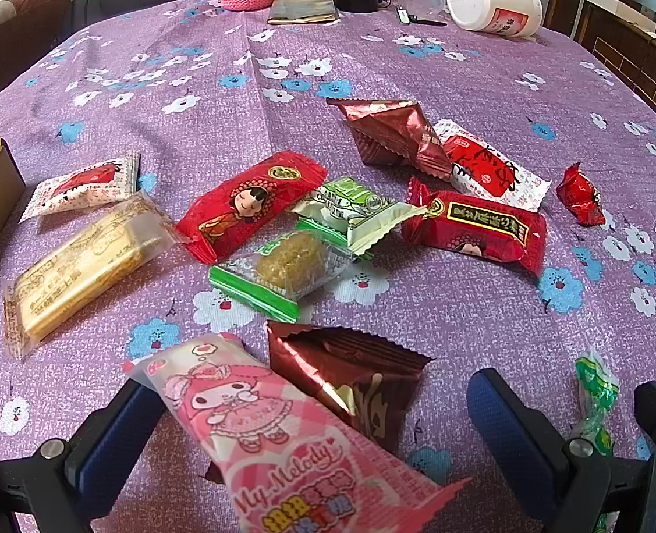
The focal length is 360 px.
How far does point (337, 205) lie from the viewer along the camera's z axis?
13.4 centimetres

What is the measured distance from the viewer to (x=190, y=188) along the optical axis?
16.7 centimetres

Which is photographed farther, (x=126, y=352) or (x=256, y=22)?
(x=256, y=22)

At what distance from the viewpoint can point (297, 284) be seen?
0.399ft

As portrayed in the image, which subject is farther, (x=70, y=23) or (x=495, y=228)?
(x=70, y=23)

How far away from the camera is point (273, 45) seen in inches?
10.58

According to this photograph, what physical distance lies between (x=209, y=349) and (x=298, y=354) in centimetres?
2.6

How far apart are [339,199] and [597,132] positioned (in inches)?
10.29

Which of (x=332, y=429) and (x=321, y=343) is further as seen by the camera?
(x=321, y=343)

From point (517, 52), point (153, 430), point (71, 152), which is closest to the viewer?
point (153, 430)

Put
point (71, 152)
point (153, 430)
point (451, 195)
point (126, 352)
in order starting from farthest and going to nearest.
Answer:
point (71, 152) > point (451, 195) > point (126, 352) > point (153, 430)

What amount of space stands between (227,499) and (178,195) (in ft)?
0.448

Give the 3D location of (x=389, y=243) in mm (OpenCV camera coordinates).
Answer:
(26, -10, 151)

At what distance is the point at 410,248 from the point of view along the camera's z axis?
5.87 inches

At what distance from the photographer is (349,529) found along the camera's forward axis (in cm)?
5.2

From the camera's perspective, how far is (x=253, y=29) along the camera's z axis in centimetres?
30.9

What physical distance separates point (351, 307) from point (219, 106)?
166 millimetres

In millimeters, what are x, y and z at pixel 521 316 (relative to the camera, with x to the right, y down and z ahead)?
(79, 20, 130)

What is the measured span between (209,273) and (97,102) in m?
0.215

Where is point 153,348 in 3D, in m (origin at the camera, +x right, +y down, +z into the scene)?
(-0.064, 0.030, 0.119)

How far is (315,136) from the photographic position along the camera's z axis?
192mm

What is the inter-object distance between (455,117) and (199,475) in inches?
9.40

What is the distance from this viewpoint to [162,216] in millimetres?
144
